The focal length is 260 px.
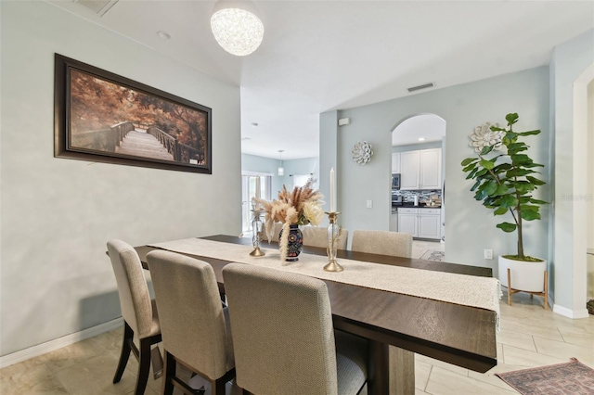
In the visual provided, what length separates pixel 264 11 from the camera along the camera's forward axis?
1.98m

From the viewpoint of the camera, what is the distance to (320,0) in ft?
6.15

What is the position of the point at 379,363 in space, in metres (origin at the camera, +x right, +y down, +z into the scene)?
(0.32, 0.64, 1.00)

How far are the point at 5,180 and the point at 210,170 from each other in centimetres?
164

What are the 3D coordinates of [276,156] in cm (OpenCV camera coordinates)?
(-70, -138, 873)

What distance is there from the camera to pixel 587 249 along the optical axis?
106 inches

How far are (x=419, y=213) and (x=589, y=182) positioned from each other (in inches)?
152

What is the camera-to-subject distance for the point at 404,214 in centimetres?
676

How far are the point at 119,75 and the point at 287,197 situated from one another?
2014mm

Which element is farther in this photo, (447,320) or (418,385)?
(418,385)

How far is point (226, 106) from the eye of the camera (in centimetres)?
329

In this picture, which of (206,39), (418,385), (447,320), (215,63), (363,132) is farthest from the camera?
(363,132)

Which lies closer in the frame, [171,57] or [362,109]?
[171,57]

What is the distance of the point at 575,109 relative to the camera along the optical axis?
237 centimetres

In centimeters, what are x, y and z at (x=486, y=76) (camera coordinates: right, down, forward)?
(219, -140, 301)

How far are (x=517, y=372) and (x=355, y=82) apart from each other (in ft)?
9.96

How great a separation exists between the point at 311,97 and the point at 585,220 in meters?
3.14

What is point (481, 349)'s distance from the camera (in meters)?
0.66

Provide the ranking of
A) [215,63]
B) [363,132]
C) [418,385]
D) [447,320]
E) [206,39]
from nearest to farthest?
[447,320] → [418,385] → [206,39] → [215,63] → [363,132]

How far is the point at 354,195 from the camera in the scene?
4082mm

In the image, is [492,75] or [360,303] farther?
[492,75]

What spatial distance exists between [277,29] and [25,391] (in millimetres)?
3001

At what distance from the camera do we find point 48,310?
1938mm
